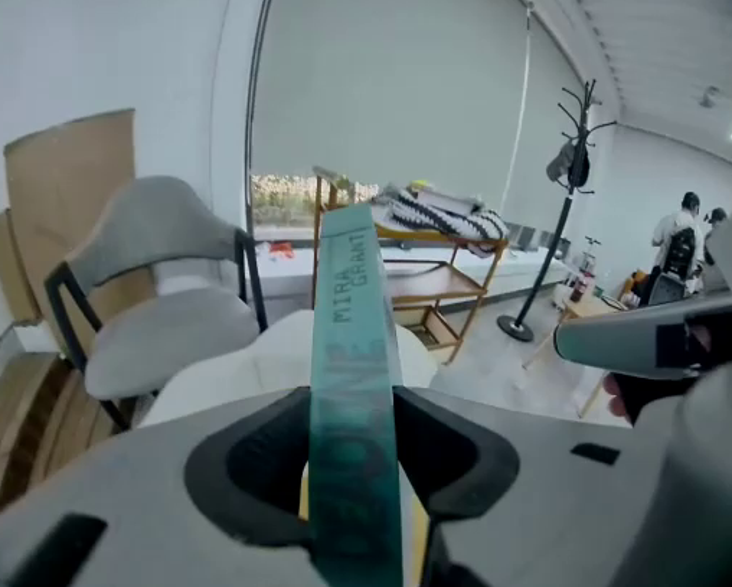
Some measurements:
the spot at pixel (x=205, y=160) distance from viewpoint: 20in
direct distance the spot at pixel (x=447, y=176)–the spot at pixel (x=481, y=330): 40in
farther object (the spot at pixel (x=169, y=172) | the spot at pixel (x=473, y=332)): The spot at pixel (x=473, y=332)
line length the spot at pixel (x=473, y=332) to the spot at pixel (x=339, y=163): 51in
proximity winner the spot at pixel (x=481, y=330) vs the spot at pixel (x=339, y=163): The spot at pixel (x=339, y=163)
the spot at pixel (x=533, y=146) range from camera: 52in
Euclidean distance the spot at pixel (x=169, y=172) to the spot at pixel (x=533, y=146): 91in
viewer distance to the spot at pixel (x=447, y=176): 45in
